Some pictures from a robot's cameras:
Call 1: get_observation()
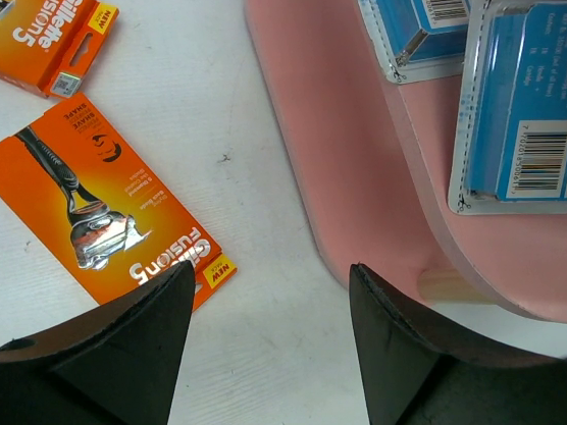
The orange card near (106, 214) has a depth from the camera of thirty-two centimetres.
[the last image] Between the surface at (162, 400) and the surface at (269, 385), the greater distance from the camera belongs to the surface at (269, 385).
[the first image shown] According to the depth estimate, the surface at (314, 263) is thirty-eight centimetres from the camera.
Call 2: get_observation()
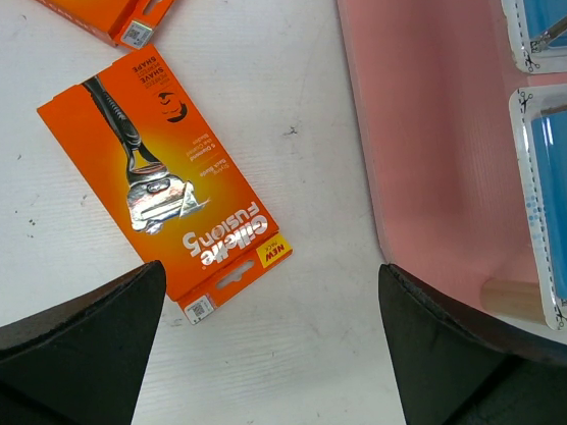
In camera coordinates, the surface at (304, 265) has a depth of thirty-four centimetres.
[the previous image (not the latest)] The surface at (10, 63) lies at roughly thirty-two centimetres from the camera.
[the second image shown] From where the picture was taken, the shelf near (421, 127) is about thirty-four centimetres away.
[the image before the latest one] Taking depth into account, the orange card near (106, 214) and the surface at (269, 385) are twenty centimetres apart.
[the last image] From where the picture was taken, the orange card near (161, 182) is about thirty-one centimetres away.
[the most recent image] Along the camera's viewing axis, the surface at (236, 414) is thirty-two centimetres out.
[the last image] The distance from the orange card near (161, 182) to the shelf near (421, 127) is twenty-two centimetres.
